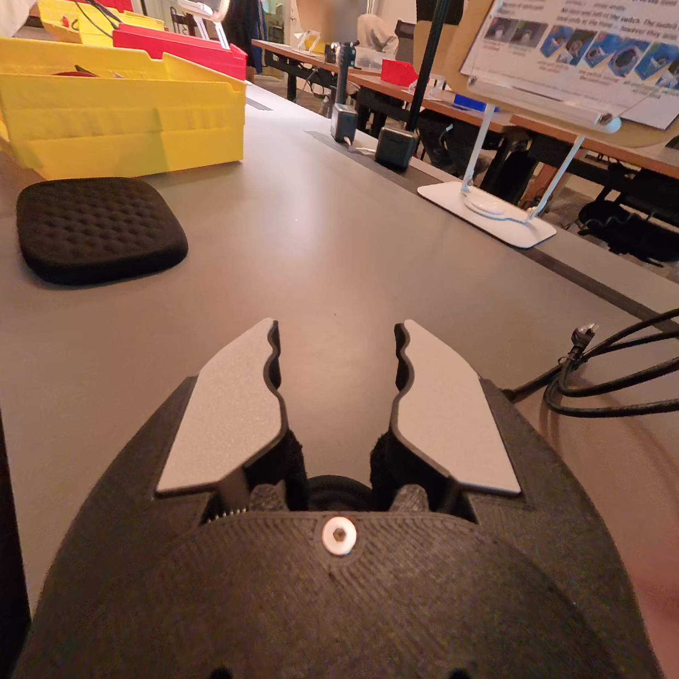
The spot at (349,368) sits 9 inches from the camera.
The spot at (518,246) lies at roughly 17 inches from the camera.
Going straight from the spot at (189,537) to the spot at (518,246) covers 21 inches.
